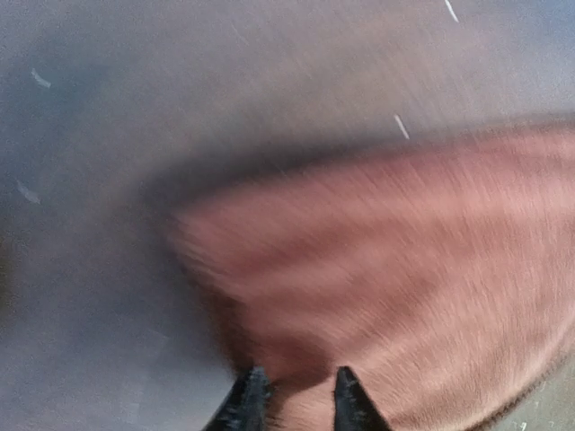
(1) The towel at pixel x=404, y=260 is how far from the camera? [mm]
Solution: 114
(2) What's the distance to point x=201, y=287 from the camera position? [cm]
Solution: 10.7
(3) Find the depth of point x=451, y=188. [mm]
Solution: 115
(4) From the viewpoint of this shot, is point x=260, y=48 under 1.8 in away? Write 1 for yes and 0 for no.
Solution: 0
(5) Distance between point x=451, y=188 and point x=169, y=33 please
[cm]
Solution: 13.4
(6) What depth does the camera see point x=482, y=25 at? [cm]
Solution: 11.8
